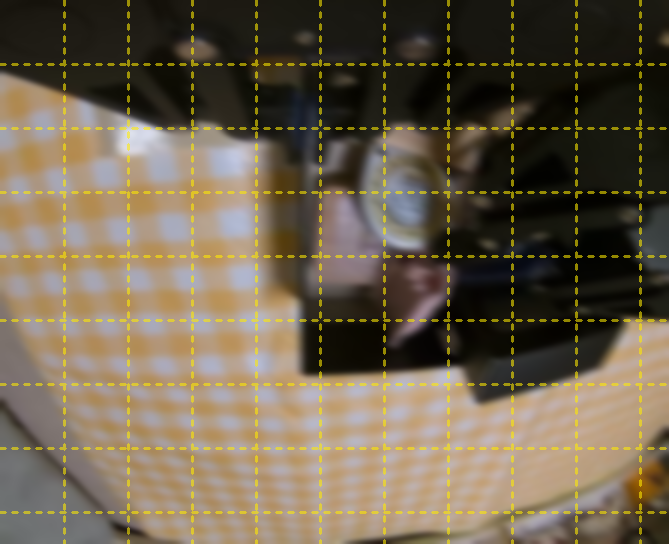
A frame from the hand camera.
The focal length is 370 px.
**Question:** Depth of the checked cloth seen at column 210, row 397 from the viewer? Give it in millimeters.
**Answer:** Depth: 294 mm.

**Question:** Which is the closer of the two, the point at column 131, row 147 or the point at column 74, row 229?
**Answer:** Should be the point at column 131, row 147.

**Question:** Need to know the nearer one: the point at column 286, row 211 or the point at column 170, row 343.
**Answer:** The point at column 286, row 211 is nearer.

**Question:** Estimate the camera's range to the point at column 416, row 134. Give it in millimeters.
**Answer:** Close to 161 mm.

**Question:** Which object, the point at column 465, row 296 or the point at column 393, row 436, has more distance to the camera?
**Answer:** The point at column 393, row 436 is deeper.

